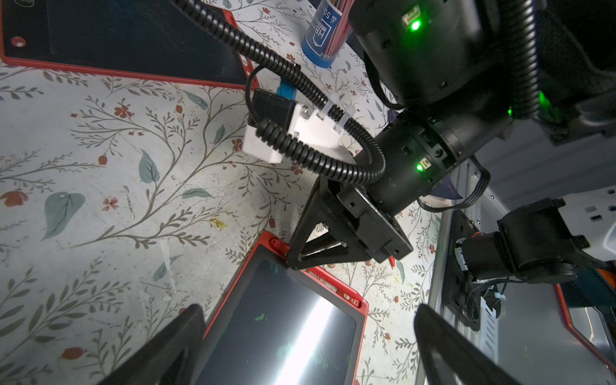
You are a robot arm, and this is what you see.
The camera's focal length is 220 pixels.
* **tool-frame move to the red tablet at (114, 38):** left: 19.9 centimeters; up: 12.0 centimeters; forward: 20.2 centimeters
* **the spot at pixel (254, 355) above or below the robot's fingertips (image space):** below
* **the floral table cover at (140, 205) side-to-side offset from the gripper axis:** left: 13.9 centimeters
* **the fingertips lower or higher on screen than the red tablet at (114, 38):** lower
